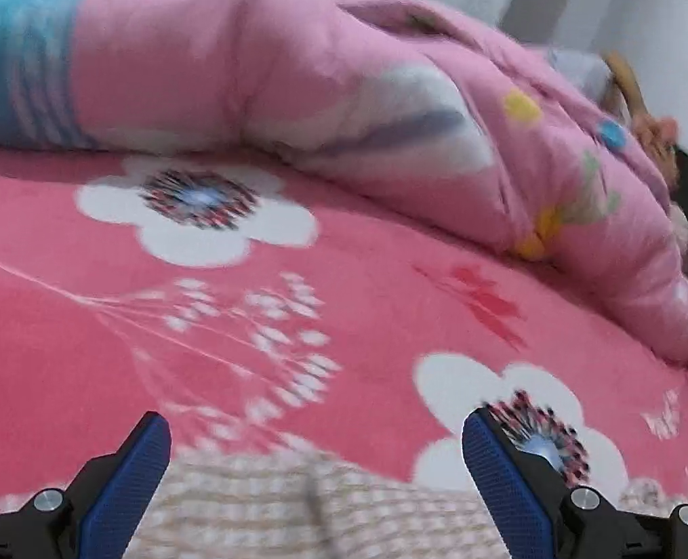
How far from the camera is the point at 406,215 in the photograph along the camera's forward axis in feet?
1.84

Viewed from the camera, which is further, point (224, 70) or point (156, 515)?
point (224, 70)

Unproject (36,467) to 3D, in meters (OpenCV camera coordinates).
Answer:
(-0.158, 0.095, 0.155)

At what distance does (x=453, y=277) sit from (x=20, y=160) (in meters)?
0.54

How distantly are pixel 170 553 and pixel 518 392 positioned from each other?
0.33 meters

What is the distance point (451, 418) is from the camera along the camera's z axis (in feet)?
0.99

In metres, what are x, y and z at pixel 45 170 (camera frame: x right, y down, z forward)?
(-0.334, -0.131, 0.371)

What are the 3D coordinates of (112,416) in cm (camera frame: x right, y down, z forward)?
(-13.1, 7.7, 20.2)

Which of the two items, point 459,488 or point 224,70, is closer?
point 459,488

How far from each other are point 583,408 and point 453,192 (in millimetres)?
304

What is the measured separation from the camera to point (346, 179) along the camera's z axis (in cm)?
54.2

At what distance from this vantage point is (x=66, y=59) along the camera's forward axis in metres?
0.31

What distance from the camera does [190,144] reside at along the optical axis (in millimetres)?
478

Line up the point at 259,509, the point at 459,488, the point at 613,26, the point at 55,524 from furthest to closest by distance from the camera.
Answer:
the point at 613,26 > the point at 459,488 > the point at 259,509 > the point at 55,524

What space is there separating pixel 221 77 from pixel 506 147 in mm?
367

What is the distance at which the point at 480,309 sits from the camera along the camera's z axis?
1.472 ft

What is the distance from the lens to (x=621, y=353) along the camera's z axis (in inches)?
20.29

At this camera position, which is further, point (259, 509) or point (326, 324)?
point (326, 324)

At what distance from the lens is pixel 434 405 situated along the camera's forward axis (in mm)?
308

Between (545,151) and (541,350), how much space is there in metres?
0.26

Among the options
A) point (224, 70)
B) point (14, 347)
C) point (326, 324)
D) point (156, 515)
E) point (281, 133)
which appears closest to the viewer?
point (156, 515)

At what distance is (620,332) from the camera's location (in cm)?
57.8

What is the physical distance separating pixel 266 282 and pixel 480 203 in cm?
31.2
